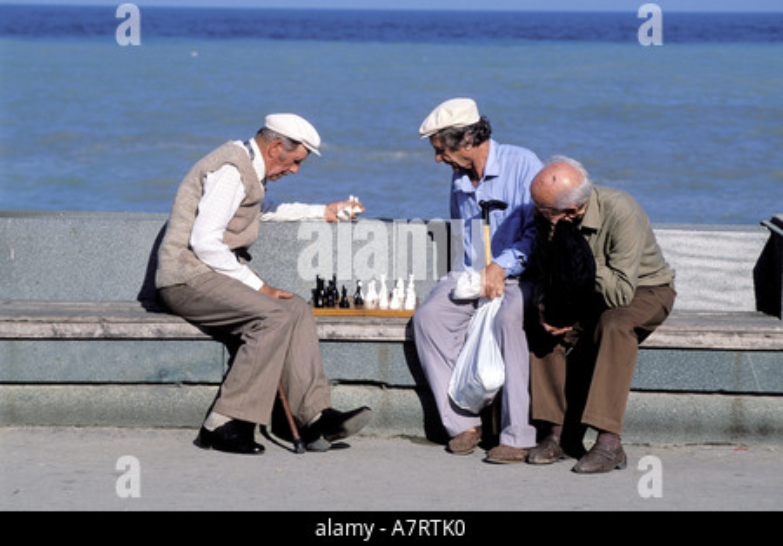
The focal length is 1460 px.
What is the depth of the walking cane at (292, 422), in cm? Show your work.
Opposite edges: (279, 383), (301, 453)
True size ≈ 30.2 cm
Apparent size = √((301 - 279)² + (453 - 383)²) = 73 px
Depth = focal length × true size / apparent size = 1460 × 30.2 / 73 = 604.0 cm
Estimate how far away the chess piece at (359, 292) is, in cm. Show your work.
Opposite edges: (358, 280), (358, 308)
True size ≈ 12.8 cm
Apparent size = 308 - 280 = 28 px
Depth = focal length × true size / apparent size = 1460 × 12.8 / 28 = 667.4 cm
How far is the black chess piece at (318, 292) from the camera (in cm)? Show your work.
Opposite edges: (319, 276), (317, 308)
True size ≈ 14.4 cm
Apparent size = √((319 - 317)² + (308 - 276)²) = 32 px
Depth = focal length × true size / apparent size = 1460 × 14.4 / 32 = 657.0 cm
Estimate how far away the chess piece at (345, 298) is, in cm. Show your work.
Opposite edges: (344, 284), (344, 308)
True size ≈ 10.7 cm
Apparent size = 308 - 284 = 24 px
Depth = focal length × true size / apparent size = 1460 × 10.7 / 24 = 650.9 cm
